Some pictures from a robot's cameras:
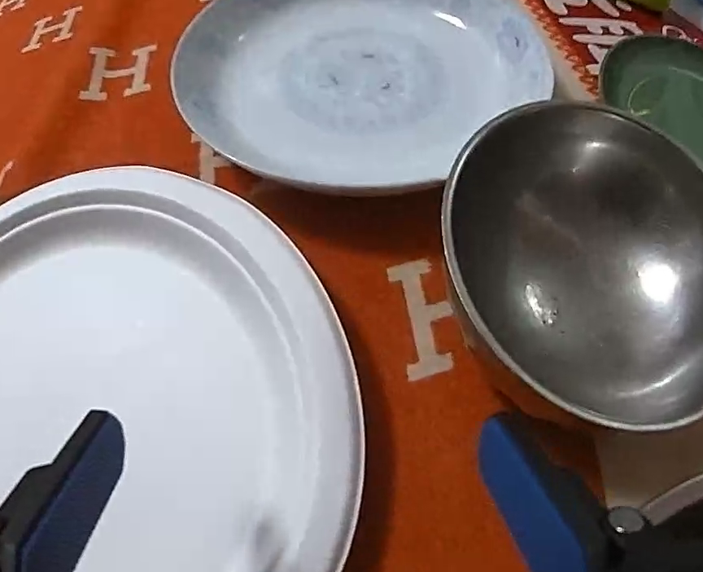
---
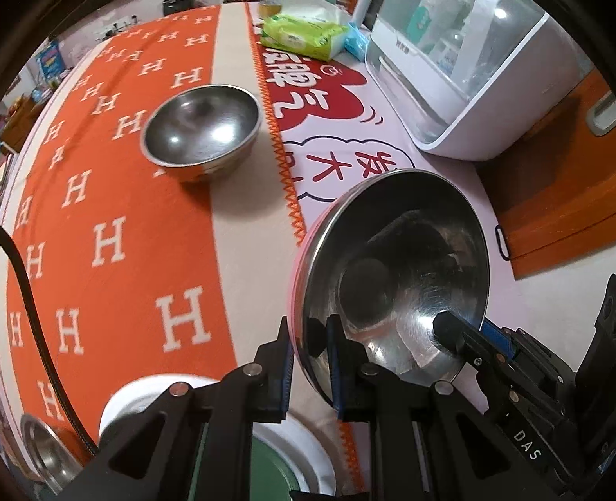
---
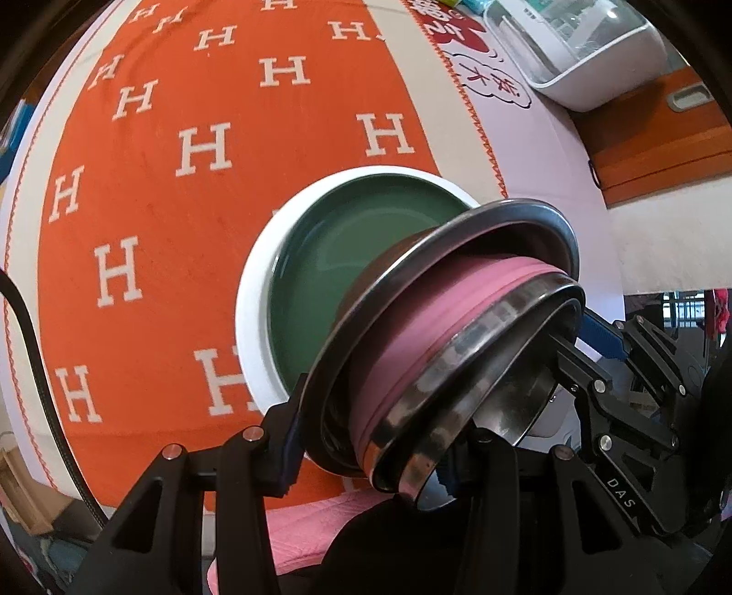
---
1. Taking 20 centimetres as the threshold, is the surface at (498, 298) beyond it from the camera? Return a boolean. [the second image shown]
True
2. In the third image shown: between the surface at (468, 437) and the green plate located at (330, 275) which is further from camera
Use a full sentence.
Comparing the surface at (468, 437) with the green plate located at (330, 275), the object at greater depth is the green plate located at (330, 275).
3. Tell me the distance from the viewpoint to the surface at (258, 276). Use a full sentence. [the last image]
From the lens, the surface at (258, 276) is about 16.0 centimetres away.
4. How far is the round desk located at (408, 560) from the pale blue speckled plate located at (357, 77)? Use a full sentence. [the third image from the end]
The distance of the round desk located at (408, 560) from the pale blue speckled plate located at (357, 77) is about 21.8 centimetres.
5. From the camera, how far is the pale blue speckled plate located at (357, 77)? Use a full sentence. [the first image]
The depth of the pale blue speckled plate located at (357, 77) is 23.9 centimetres.
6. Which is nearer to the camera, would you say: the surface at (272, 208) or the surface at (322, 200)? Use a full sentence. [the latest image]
Comparing the surface at (272, 208) and the surface at (322, 200), the smaller distance from the camera belongs to the surface at (322, 200).
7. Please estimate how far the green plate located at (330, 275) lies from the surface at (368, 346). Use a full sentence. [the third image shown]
The 3D distance between the green plate located at (330, 275) and the surface at (368, 346) comes to 7.6 centimetres.
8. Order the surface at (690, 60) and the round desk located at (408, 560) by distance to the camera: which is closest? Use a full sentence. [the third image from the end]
Comparing the surface at (690, 60) and the round desk located at (408, 560), the smaller distance from the camera belongs to the round desk located at (408, 560).
